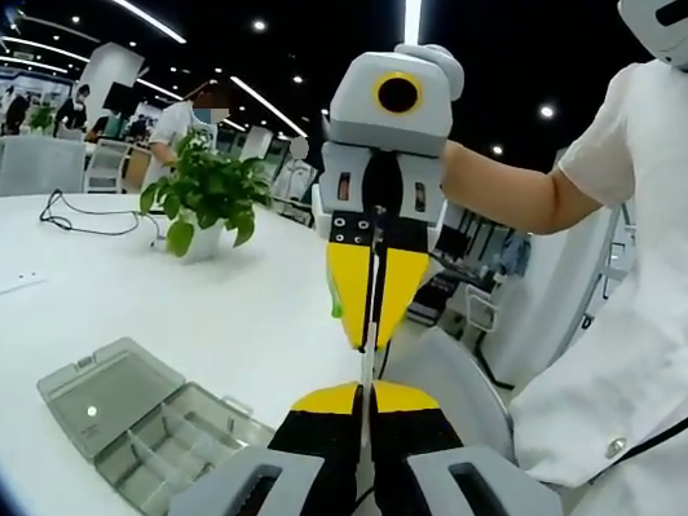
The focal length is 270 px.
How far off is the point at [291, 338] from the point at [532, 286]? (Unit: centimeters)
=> Around 231.8 centimeters.
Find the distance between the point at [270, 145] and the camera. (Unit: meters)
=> I'd estimate 4.878 meters.
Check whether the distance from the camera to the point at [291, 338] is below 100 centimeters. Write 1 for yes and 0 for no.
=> 1
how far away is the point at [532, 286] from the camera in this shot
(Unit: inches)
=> About 78.5 inches from the camera.
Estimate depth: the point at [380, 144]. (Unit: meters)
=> It's about 0.165 meters away.
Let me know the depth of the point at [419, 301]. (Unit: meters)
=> I'd estimate 2.849 meters.
